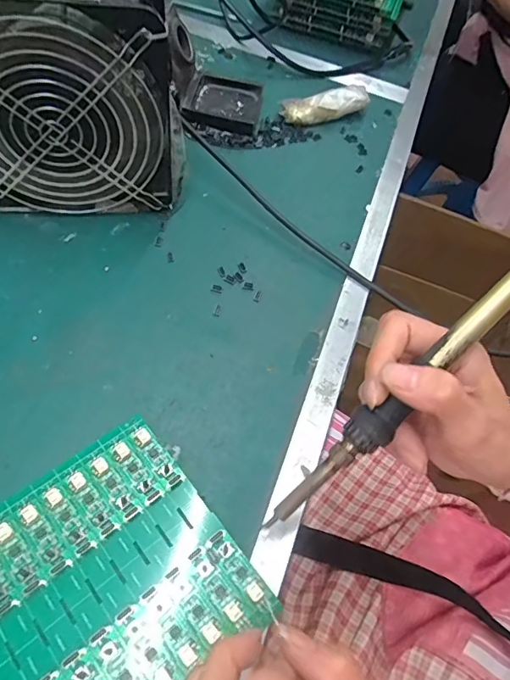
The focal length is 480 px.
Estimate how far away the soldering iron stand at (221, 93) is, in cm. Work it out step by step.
Edge pixels: (172, 8), (254, 135)
True size ≈ 13.9 cm
Apparent size = √((254 - 172)² + (135 - 8)²) = 151 px
Depth = focal length · true size / apparent size = 480 · 13.9 / 151 = 44.2 cm
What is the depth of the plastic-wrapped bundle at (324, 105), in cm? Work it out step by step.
Edge pixels: (281, 115), (368, 94)
True size ≈ 8.9 cm
Apparent size = √((368 - 281)² + (115 - 94)²) = 89 px
Depth = focal length · true size / apparent size = 480 · 8.9 / 89 = 48.0 cm
